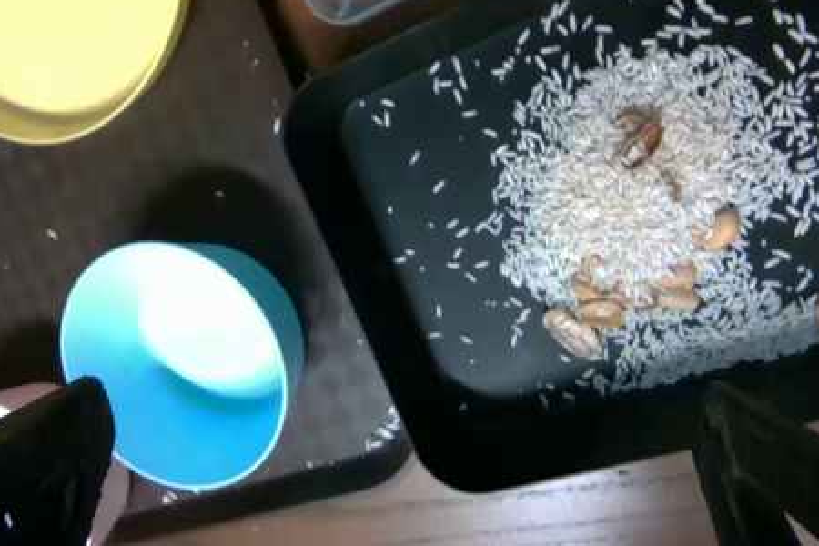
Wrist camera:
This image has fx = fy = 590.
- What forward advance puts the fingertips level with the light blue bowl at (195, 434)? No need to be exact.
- Around 6 inches.
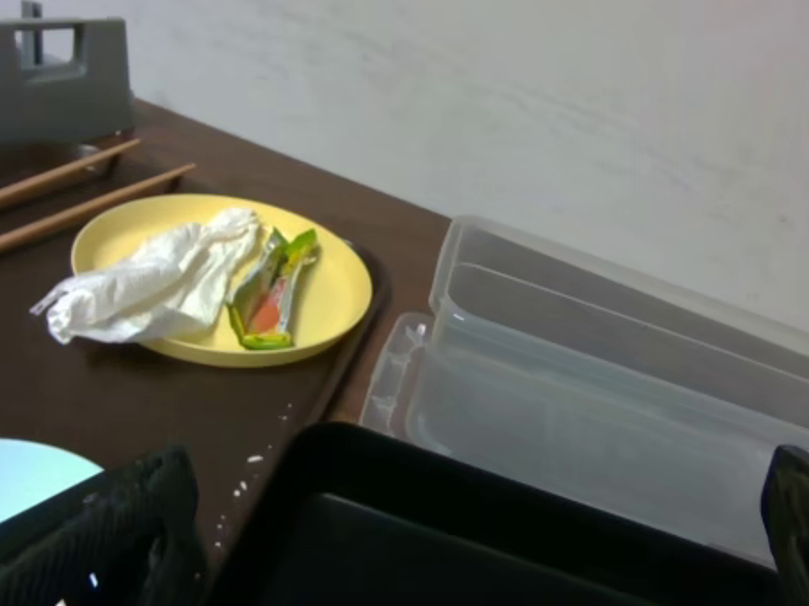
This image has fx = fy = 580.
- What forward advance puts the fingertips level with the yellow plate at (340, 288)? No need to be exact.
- Around 12 inches.
